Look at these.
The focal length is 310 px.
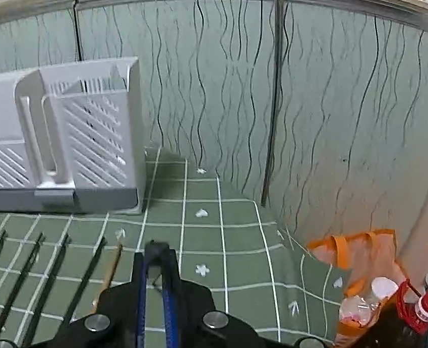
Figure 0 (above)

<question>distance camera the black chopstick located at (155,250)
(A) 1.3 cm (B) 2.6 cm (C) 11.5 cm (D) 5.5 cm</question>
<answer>C</answer>
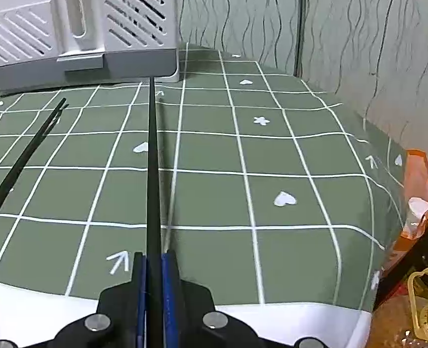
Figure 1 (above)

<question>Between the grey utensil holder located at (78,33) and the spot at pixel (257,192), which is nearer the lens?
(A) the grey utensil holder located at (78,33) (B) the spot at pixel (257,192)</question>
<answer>B</answer>
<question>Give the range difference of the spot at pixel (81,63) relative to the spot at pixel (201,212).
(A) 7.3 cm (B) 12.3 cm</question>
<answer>B</answer>
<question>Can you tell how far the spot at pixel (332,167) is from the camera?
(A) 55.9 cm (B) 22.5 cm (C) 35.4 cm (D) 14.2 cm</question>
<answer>B</answer>
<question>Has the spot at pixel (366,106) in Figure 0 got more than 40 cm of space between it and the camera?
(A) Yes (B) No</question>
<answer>A</answer>
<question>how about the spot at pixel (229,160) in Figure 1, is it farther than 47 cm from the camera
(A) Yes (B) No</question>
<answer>B</answer>
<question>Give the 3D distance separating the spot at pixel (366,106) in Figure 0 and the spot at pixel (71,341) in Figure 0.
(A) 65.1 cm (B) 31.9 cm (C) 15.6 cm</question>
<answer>A</answer>
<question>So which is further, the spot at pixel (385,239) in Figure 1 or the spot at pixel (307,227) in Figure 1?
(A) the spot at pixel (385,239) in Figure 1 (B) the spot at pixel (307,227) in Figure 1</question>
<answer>A</answer>
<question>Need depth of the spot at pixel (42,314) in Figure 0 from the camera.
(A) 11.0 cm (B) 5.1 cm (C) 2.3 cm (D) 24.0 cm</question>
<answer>D</answer>
